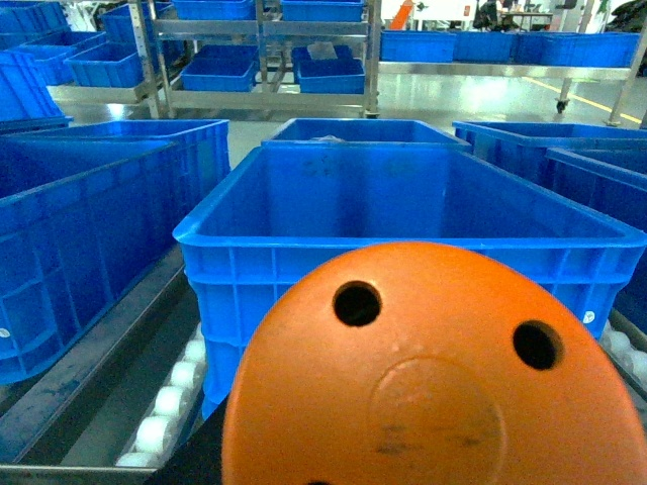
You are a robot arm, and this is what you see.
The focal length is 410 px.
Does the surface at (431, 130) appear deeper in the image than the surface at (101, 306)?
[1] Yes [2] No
[1]
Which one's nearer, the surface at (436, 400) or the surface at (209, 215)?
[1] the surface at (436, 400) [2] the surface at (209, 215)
[1]
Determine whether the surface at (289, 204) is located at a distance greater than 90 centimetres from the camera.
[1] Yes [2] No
[2]
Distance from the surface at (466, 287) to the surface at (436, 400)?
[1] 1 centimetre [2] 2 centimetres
[2]
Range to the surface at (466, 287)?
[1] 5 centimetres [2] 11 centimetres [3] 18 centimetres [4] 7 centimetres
[4]
